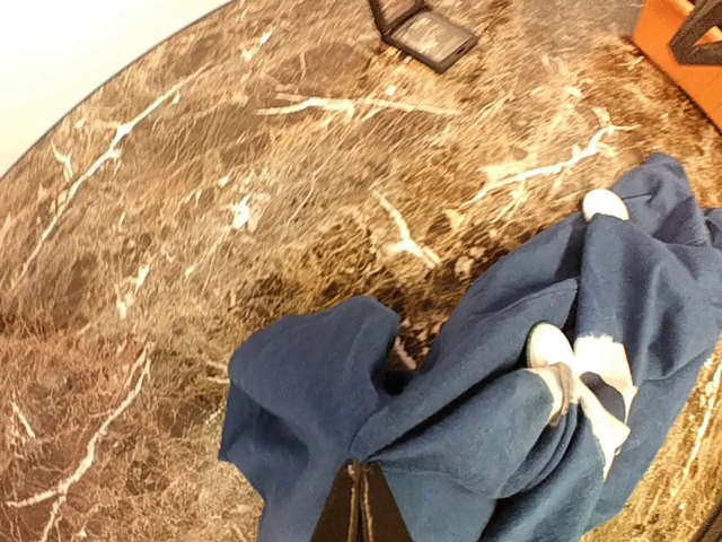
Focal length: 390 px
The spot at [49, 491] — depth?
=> About 8.4 in
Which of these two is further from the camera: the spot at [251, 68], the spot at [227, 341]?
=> The spot at [251, 68]
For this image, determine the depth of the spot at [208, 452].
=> About 9.0 in
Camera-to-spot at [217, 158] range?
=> About 11.3 in
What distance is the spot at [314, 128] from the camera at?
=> About 11.4 in
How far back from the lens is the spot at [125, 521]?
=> About 8.3 in
